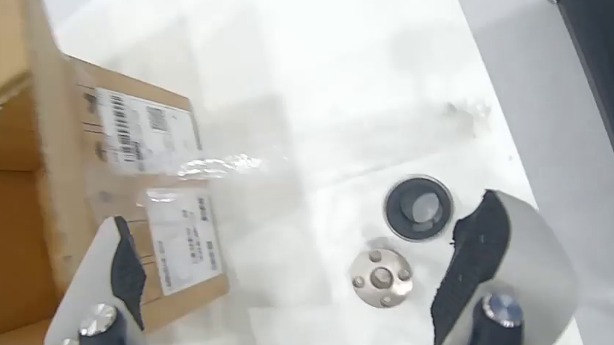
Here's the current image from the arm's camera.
Q1. Which side of centre, left or right, is the only one the part of the box seen at (22, 145) is absent from?
A) right
B) left
A1. A)

Q2. Sorting the image centre and the box seen at (22, 145) by x ascending, which comes first, the centre or the object?
A) the centre
B) the object
A2. B)

